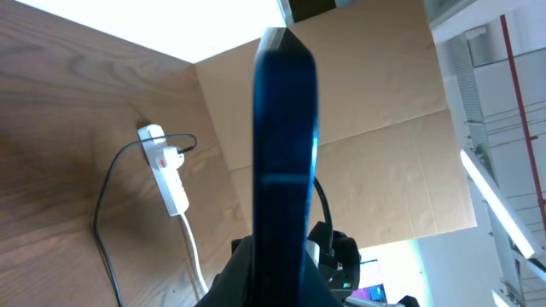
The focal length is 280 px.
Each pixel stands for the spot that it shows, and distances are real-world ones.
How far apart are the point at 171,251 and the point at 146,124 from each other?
0.934 ft

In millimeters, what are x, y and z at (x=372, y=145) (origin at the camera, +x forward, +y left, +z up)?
(925, -323, 28)

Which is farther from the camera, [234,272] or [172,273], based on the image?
[172,273]

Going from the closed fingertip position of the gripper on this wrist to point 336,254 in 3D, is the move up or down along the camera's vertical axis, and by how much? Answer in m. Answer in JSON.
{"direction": "down", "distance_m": 0.076}

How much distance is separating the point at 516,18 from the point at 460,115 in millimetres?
1075

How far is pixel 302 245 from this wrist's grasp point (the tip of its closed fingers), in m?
0.038

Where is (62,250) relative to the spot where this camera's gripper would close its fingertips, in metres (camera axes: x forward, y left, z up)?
(0.272, 0.284, -0.096)

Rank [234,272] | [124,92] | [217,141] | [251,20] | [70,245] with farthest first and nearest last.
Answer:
[217,141] > [251,20] > [124,92] > [70,245] > [234,272]

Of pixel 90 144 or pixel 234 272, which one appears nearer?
pixel 234 272

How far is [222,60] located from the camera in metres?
0.978

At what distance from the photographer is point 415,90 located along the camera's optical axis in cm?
87.4

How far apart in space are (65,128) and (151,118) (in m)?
0.239

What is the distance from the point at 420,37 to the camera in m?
0.841

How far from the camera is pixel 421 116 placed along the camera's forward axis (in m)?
0.886

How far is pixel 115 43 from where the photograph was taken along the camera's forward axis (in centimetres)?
60.3

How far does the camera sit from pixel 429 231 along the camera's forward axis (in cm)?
94.0

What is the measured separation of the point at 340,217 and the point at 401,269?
3.050 m

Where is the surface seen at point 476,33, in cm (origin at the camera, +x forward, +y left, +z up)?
(286.1, -209.7, 125.3)

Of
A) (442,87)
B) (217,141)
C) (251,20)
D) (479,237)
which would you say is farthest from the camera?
(479,237)

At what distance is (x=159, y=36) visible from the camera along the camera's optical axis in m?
0.690

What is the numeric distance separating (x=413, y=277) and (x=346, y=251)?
150.21 inches

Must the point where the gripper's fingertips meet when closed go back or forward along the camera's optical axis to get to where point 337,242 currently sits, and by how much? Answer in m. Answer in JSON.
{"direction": "forward", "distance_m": 0.216}

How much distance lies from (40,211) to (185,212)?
343 millimetres

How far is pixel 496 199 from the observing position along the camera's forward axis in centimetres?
264.0

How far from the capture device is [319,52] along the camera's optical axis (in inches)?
35.05

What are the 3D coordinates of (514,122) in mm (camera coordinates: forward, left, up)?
(2921, -2541, 334)
